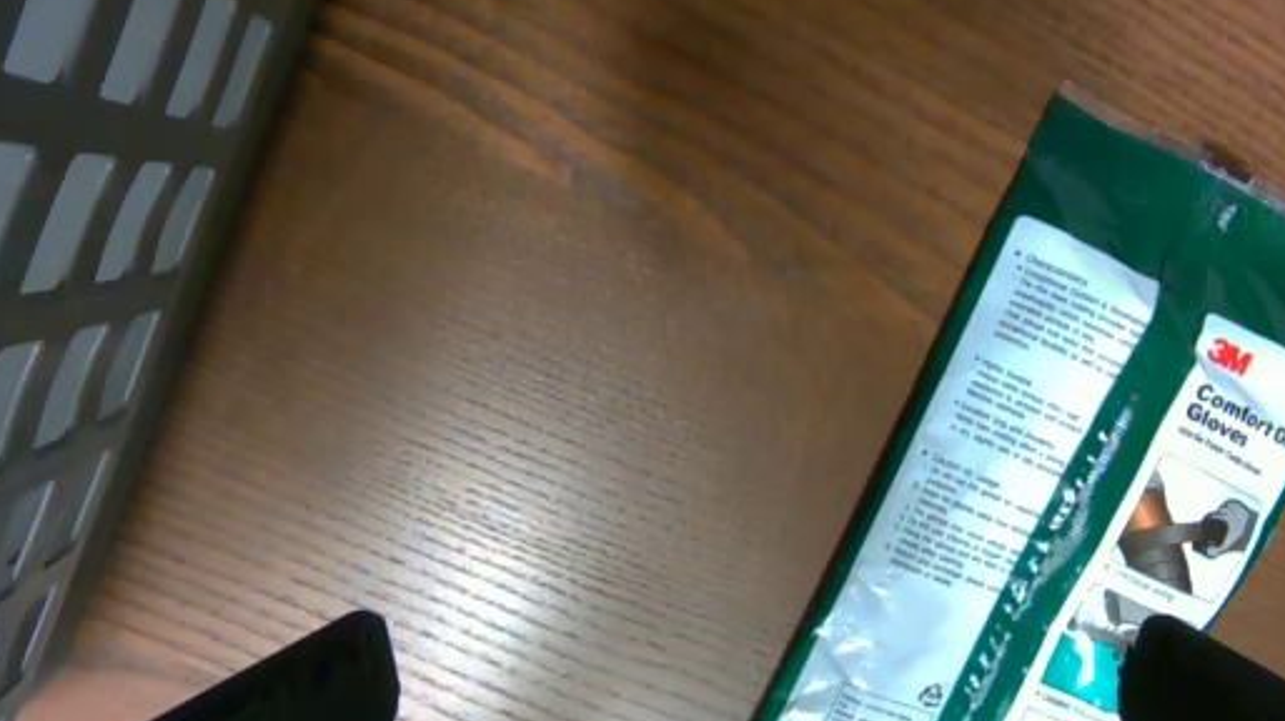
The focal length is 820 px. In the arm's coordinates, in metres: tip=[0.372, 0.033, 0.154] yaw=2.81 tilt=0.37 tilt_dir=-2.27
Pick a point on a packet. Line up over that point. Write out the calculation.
Packet: pixel (1166, 321)
Spot straight below the gripper: (677, 422)
Error right in the picture ~ 0.152 m
Error up in the picture ~ 0.033 m
Picture right, in the arm's axes = (cos(yaw), sin(yaw)) = (cos(2.81), sin(2.81)) = (-0.946, 0.326)
Picture up, in the arm's axes = (-sin(yaw), cos(yaw)) = (-0.326, -0.946)
Move = error right * picture right + error up * picture up = 0.152 * (-0.946, 0.326) + 0.033 * (-0.326, -0.946) = (-0.155, 0.018) m
New position = tip + move = (0.372, 0.033) + (-0.155, 0.018) = (0.217, 0.051) m
Distance to move = sqrt((-0.155)**2 + 0.018**2) = 0.156 m
Already lined up (within 0.02 m)? 0.156 >= 0.02, so no
